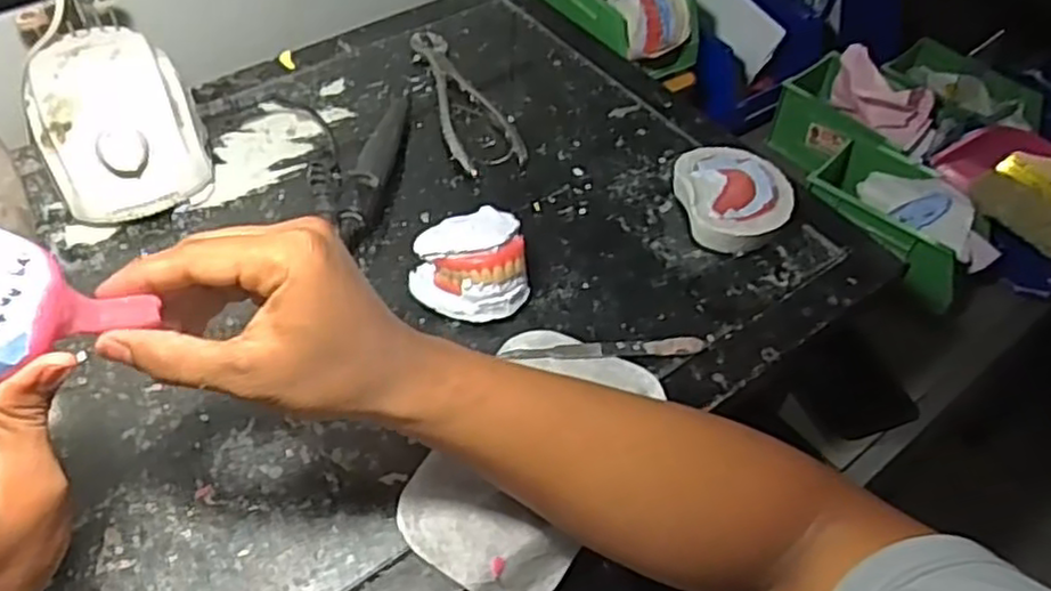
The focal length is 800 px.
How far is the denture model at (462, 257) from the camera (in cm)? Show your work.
Edge pixels: (407, 276), (528, 276)
Physical size across the view ≈ 8.1 cm
Size in the image = 528 - 407 = 121 px
Depth = focal length × physical size / size in the image = 800 × 8.1 / 121 = 53.6 cm
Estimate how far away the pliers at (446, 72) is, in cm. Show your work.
Edge pixels: (416, 33), (523, 166)
Physical size across the view ≈ 14.8 cm
Size in the image = √((523 - 416)² + (166 - 33)²) = 171 px
Depth = focal length × physical size / size in the image = 800 × 14.8 / 171 = 69.2 cm
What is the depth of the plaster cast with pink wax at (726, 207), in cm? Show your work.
Edge pixels: (674, 194), (794, 194)
Physical size across the view ≈ 9.2 cm
Size in the image = 794 - 674 = 120 px
Depth = focal length × physical size / size in the image = 800 × 9.2 / 120 = 61.3 cm
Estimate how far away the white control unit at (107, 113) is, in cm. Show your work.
Edge pixels: (71, 32), (157, 212)
Physical size across the view ≈ 14.8 cm
Size in the image = √((157 - 71)² + (212 - 32)²) = 199 px
Depth = focal length × physical size / size in the image = 800 × 14.8 / 199 = 59.5 cm
